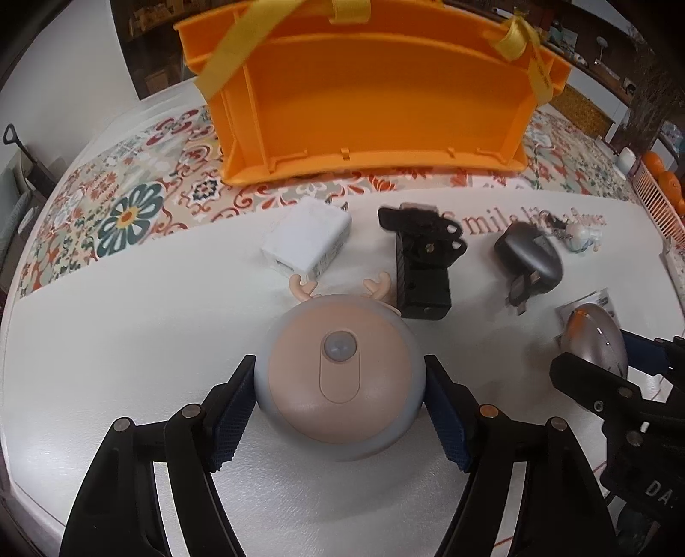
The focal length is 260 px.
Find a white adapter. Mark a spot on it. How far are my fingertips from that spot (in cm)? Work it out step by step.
Where the fingertips would meet: pixel (339, 360), depth ≈ 13.1 cm
White adapter: pixel (303, 244), depth ≈ 14.3 cm
Ahead = object depth - fingertip depth = 14.3 - 13.1 = 1.2 cm
Right of the fingertips ≈ -2.0 cm
Down from the fingertips ≈ -6.1 cm
Total distance = sqrt(ahead^2 + right^2 + down^2) = sqrt(1.2^2 + (-2.0)^2 + (-6.1)^2) = 6.5 cm
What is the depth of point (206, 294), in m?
0.153
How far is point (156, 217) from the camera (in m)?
0.187
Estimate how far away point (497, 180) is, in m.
0.209
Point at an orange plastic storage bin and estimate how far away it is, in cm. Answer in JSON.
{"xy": [415, 85], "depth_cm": 13.8}
